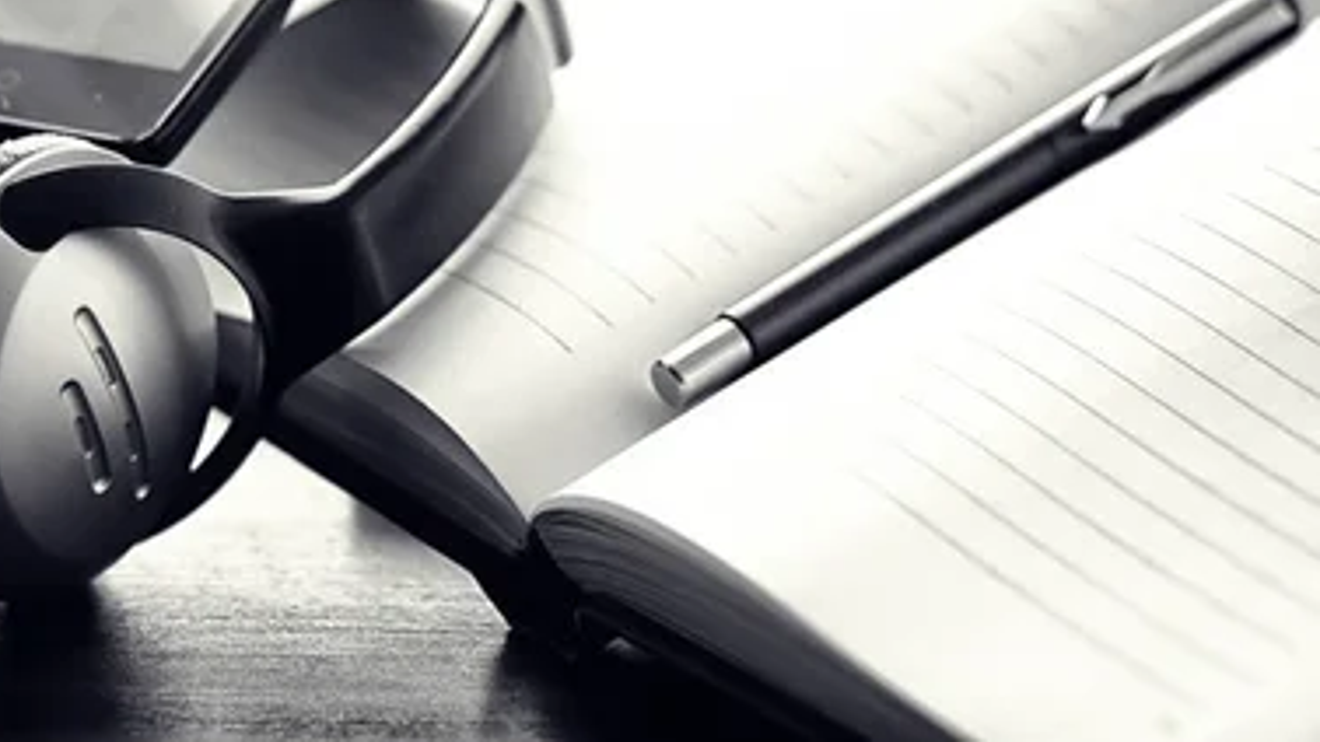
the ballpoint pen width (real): 1.1 centimeters
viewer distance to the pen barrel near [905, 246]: 76.3 centimeters
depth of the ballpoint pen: 77.4 centimeters
